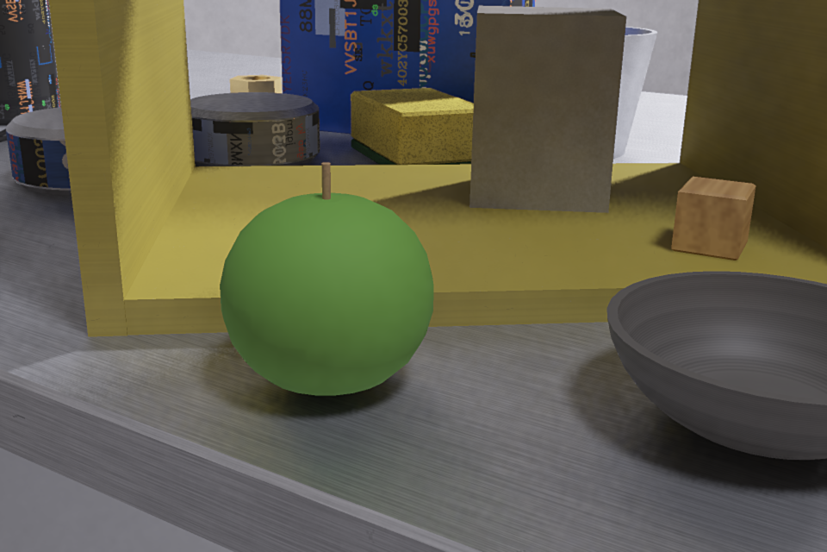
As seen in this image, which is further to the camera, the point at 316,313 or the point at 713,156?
the point at 713,156

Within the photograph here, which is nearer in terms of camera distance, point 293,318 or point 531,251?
point 293,318

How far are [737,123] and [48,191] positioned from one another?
0.354m

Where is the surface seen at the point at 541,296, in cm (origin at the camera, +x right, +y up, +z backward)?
(4.5, -0.7, -31.7)

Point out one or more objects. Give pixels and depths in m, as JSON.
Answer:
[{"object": "block", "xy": [713, 217], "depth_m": 0.348}]

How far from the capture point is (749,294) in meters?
0.287

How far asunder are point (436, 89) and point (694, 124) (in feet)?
0.608

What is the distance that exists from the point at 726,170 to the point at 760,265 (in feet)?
0.400

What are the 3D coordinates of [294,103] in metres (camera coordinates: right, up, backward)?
(-0.073, 0.106, -0.552)

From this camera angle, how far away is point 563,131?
0.400m

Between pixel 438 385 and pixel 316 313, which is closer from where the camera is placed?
pixel 316 313

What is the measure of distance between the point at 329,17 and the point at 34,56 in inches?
8.58

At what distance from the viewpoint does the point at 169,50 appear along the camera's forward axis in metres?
0.406

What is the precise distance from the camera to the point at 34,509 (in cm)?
162.3

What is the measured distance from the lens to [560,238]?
37.3 centimetres

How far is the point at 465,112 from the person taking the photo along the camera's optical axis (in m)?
0.525

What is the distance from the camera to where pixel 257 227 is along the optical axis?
0.249m

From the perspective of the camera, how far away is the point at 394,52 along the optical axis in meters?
0.610
